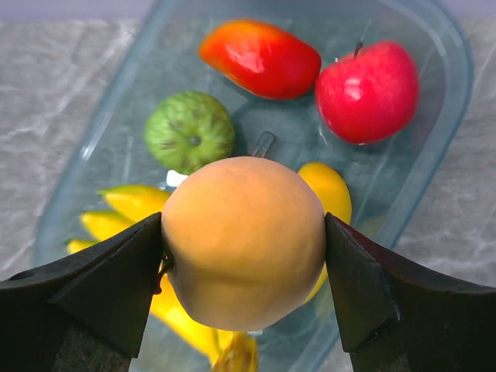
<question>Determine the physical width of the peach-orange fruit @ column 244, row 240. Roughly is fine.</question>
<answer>6 centimetres</answer>
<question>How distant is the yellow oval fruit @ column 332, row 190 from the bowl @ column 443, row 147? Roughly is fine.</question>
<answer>8 centimetres</answer>
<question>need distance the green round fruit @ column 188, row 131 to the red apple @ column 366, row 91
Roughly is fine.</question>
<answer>14 centimetres</answer>
